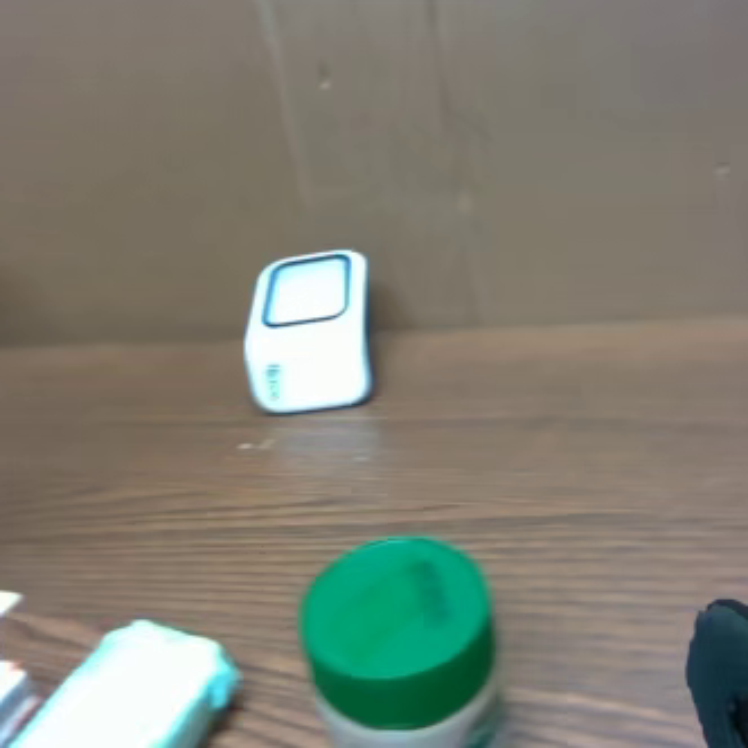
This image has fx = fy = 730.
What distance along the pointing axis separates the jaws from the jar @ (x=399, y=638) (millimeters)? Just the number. 103
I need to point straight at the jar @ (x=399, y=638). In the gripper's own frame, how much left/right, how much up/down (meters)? right 0.017, then down 0.103
